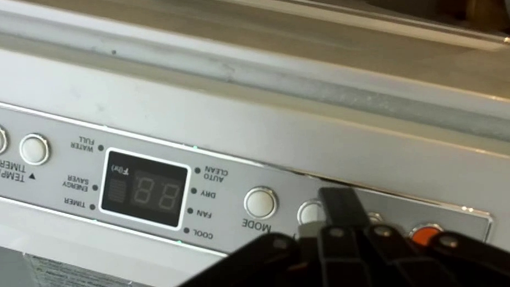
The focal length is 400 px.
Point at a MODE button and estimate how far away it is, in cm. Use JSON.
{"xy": [259, 202], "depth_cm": 18.9}
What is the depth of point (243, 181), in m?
0.190
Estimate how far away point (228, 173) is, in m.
0.190
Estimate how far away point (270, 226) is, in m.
0.191
